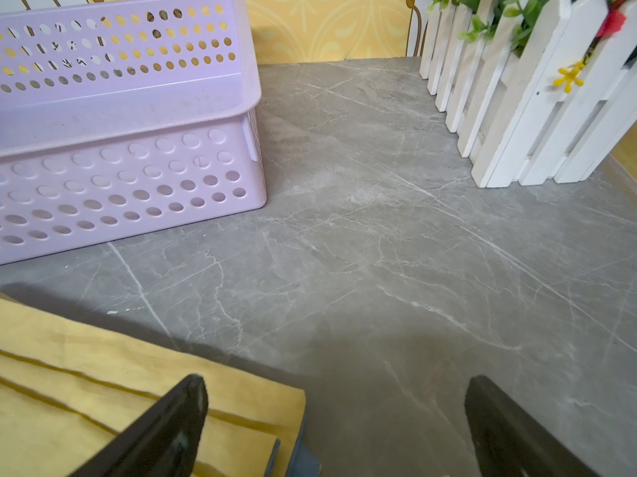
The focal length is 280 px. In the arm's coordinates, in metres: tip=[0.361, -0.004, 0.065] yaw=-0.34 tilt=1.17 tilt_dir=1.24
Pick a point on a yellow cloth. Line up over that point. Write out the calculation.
Yellow cloth: at (32, 375)
Where the gripper would land: (331, 419)
Gap right in the picture ≈ -0.155 m
Gap up in the picture ≈ 0.014 m
Picture right, in the arm's axes = (cos(yaw), sin(yaw)) = (cos(-0.34), sin(-0.34)) = (0.943, -0.333)
Picture up, in the arm's axes = (-sin(yaw), cos(yaw)) = (0.333, 0.943)
Move = gap right × picture right + gap up × picture up = -0.155 × (0.943, -0.333) + 0.014 × (0.333, 0.943) = (-0.142, 0.065) m
Target = tip + move = (0.361, -0.004) + (-0.142, 0.065) = (0.219, 0.061) m
Distance to move = √((-0.142)² + 0.065²) = 0.156 m
Lined up before the move (within 0.02 m)? 0.156 ≥ 0.02, so no
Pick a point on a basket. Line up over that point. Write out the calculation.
Basket: at (92, 138)
Where the gripper would land: (331, 419)
Gap right in the picture ≈ -0.128 m
Gap up in the picture ≈ 0.107 m
Picture right, in the arm's axes = (cos(yaw), sin(yaw)) = (cos(-0.34), sin(-0.34)) = (0.943, -0.333)
Picture up, in the arm's axes = (-sin(yaw), cos(yaw)) = (0.333, 0.943)
Move = gap right × picture right + gap up × picture up = -0.128 × (0.943, -0.333) + 0.107 × (0.333, 0.943) = (-0.085, 0.144) m
Target = tip + move = (0.361, -0.004) + (-0.085, 0.144) = (0.276, 0.140) m
Distance to move = √((-0.085)² + 0.144²) = 0.167 m
Lined up before the move (within 0.02 m)? 0.167 ≥ 0.02, so no
